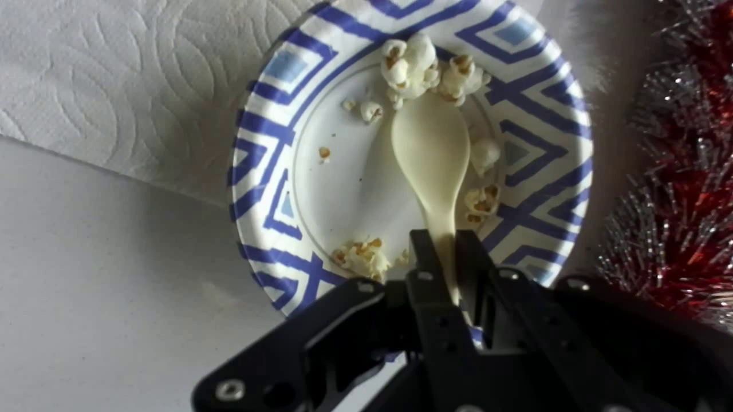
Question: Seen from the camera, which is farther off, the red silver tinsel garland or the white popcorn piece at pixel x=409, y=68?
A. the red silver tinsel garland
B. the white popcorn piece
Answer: A

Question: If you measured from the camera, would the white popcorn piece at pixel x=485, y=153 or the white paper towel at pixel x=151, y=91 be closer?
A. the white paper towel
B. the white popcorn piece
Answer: A

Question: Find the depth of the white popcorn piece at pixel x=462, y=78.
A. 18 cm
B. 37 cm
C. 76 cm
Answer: A

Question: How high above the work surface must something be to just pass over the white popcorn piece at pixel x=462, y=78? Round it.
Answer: 2 cm

